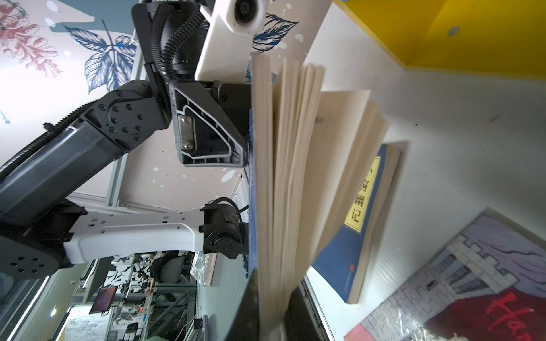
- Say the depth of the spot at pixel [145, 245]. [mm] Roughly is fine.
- 327 millimetres
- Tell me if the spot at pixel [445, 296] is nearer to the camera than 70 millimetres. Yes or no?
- no
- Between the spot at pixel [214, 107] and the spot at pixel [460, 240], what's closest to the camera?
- the spot at pixel [214, 107]
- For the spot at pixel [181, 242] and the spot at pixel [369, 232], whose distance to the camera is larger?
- the spot at pixel [181, 242]
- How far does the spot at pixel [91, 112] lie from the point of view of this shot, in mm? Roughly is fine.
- 214 millimetres
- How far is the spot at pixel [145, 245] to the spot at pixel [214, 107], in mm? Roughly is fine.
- 306 millimetres
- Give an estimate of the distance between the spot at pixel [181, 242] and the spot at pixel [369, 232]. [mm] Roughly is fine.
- 305 millimetres
